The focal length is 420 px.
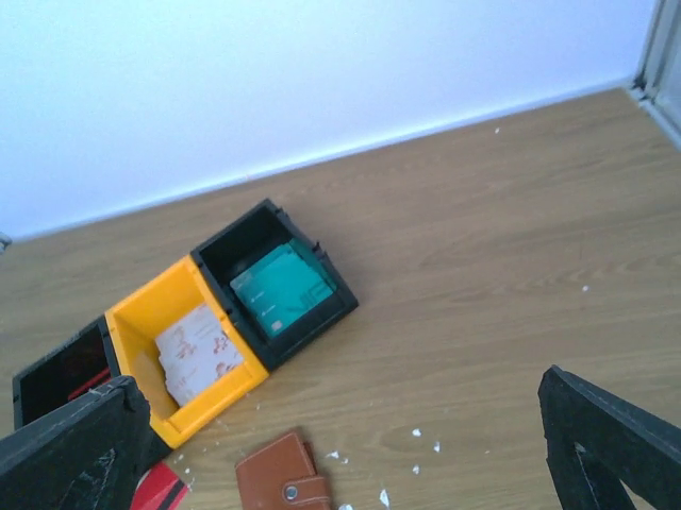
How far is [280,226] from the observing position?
52.9cm

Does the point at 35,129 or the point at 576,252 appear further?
the point at 35,129

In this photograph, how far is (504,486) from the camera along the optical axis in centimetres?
33.8

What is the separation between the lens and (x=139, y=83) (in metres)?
0.573

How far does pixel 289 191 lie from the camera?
2.129ft

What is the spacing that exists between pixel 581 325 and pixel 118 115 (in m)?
0.659

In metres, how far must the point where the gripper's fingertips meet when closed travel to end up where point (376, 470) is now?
0.323

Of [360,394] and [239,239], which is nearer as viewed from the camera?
[360,394]

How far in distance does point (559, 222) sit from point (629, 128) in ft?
0.593

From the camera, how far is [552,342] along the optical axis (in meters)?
0.396

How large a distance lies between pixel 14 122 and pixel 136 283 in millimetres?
298

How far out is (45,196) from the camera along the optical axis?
725mm

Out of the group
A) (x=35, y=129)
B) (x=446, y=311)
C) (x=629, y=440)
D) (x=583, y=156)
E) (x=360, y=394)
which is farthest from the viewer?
(x=35, y=129)

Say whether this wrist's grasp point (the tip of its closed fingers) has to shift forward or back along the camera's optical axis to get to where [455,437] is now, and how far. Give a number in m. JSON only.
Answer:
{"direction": "forward", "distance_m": 0.276}

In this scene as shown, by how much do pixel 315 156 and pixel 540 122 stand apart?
337 mm

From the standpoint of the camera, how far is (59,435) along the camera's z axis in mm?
67

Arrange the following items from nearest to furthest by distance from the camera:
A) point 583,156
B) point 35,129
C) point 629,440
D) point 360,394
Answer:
point 629,440, point 360,394, point 583,156, point 35,129

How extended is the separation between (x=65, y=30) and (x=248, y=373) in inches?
18.94

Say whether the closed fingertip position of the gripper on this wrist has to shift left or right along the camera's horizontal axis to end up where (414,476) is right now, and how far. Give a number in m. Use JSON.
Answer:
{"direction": "right", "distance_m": 0.063}

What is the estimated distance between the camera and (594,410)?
7.5 cm

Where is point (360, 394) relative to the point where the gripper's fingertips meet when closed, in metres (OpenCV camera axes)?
(0.018, 0.107, 0.325)

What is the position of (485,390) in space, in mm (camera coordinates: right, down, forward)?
(134, 125, 388)

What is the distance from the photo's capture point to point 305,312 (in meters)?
0.447

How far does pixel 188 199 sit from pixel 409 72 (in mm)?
414

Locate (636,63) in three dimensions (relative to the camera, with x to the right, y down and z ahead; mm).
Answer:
(419, -275, 585)

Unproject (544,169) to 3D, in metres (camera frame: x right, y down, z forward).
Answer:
(0.257, -0.111, 0.527)

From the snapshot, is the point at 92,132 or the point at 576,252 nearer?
the point at 576,252
